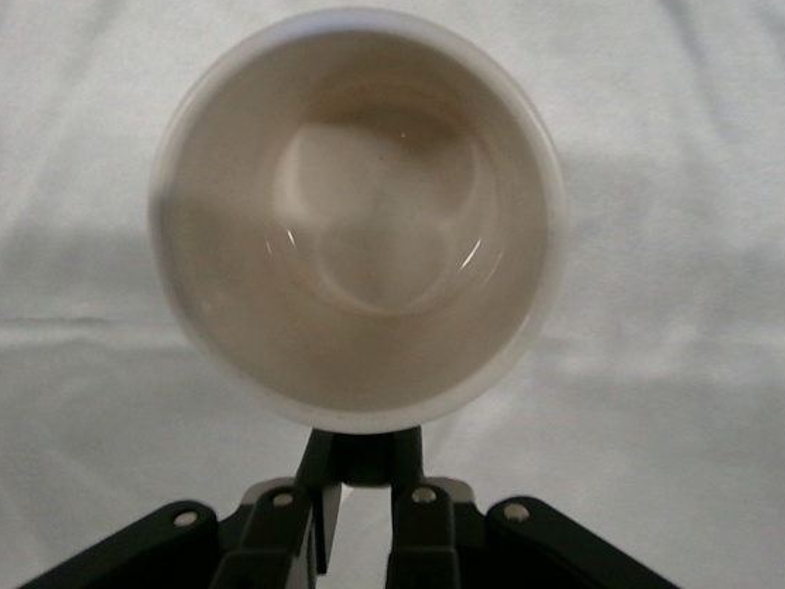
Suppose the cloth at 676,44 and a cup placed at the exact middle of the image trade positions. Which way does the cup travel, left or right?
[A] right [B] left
A
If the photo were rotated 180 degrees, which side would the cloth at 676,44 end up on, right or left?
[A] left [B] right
A
